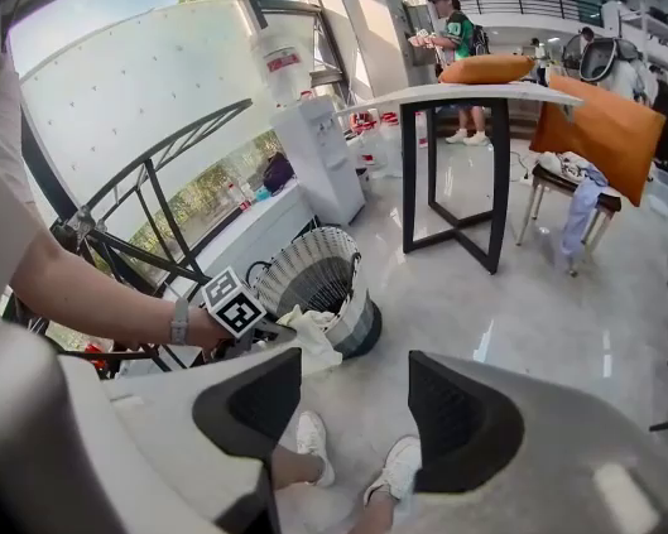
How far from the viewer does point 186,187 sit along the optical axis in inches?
40.19

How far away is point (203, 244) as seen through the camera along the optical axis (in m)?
1.13

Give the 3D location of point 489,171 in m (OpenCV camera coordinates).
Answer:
(1.291, -0.811, 1.197)

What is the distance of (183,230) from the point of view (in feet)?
3.58

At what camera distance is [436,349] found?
2.113ft

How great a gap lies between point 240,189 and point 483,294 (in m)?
1.50

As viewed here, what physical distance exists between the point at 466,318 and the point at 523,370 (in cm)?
29.8

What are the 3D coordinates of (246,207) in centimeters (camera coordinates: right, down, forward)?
(-59.9, -39.6, 123.5)

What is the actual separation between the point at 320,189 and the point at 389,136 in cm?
81.5

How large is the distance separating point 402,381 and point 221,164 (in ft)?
5.31

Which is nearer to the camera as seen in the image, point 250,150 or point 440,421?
point 440,421

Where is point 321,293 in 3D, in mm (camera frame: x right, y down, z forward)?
(-60, 124, 897)

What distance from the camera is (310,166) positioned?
1.10m

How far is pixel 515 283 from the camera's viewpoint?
0.64m

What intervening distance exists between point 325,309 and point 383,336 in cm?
30.5

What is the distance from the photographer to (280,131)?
100.5cm

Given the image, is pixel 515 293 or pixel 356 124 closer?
pixel 515 293

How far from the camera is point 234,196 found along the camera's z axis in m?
1.15

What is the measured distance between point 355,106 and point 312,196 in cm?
83.4

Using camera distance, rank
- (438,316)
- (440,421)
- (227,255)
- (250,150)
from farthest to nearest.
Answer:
(250,150) → (227,255) → (438,316) → (440,421)

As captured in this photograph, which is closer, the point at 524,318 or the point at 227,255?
the point at 524,318

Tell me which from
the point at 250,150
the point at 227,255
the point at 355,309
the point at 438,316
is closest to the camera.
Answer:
the point at 355,309

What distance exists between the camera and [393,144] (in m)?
1.40
